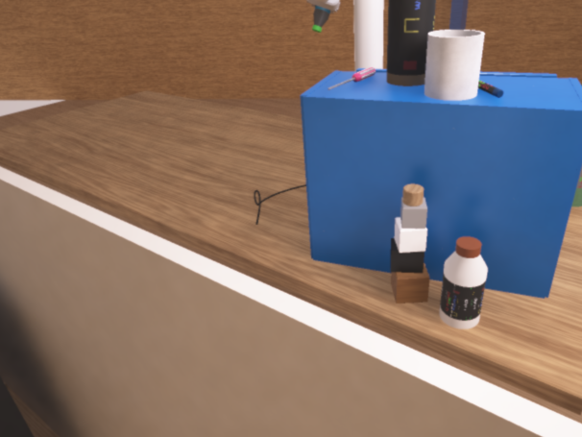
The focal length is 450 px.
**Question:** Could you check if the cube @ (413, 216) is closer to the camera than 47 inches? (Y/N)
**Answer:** Y

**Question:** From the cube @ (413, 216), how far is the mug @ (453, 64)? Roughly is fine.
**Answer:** The cube @ (413, 216) and the mug @ (453, 64) sit about 8 inches from each other.

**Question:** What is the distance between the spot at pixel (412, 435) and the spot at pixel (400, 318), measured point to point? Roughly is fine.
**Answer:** In the real scene, the spot at pixel (412, 435) and the spot at pixel (400, 318) are separated by 12 inches, point to point.

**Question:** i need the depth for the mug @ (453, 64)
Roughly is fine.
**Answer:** Relative to the camera, the mug @ (453, 64) sits at a depth of 21 inches.

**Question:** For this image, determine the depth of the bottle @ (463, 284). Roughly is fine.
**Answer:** The bottle @ (463, 284) is at a depth of 22 inches.

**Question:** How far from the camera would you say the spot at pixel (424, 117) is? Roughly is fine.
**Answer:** The spot at pixel (424, 117) has a depth from the camera of 22 inches.

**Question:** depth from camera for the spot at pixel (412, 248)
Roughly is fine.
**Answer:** The camera's distance to the spot at pixel (412, 248) comes out to 24 inches.

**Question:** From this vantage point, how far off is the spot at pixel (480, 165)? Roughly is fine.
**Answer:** The camera depth at the spot at pixel (480, 165) is 22 inches.

